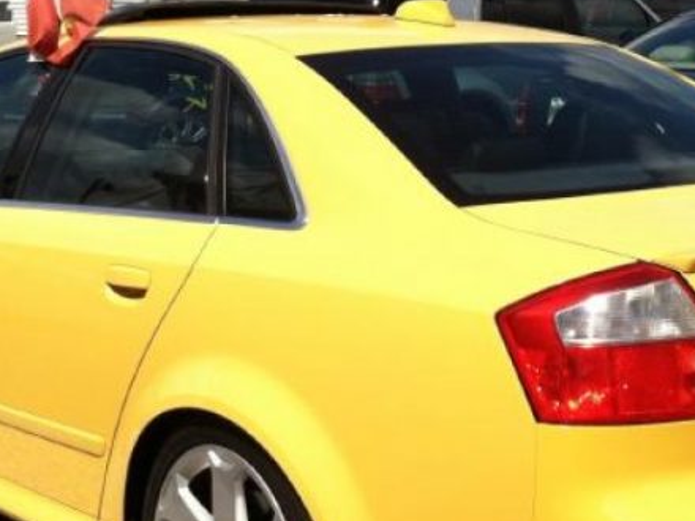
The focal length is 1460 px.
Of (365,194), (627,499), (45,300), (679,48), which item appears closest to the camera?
(627,499)

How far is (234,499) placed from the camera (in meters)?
3.12

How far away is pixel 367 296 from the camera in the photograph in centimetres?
287

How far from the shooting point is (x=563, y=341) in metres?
2.62

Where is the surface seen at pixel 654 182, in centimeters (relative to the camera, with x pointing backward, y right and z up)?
(-333, 71, 18)

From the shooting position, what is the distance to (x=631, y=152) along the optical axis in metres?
3.49

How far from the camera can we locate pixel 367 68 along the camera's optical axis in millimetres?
3540

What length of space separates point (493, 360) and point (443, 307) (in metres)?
0.16

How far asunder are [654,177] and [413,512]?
1.08 metres

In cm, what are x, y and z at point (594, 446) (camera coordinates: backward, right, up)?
(-259, 44, -33)

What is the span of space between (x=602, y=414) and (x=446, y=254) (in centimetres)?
45

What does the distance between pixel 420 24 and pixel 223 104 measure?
0.85m

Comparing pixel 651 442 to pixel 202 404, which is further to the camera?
pixel 202 404

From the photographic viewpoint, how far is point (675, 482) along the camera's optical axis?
2611 mm

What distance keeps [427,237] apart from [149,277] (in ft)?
2.54

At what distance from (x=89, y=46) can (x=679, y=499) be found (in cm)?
226

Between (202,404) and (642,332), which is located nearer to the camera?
(642,332)

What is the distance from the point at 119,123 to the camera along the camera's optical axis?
387 cm

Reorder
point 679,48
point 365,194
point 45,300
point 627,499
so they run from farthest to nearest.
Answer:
point 679,48 > point 45,300 > point 365,194 > point 627,499

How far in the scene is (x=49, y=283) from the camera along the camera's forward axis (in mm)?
3658

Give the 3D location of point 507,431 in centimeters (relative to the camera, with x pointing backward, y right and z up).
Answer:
(-263, 29, -31)

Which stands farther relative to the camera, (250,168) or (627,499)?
(250,168)

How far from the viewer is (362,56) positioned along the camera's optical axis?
11.9 feet
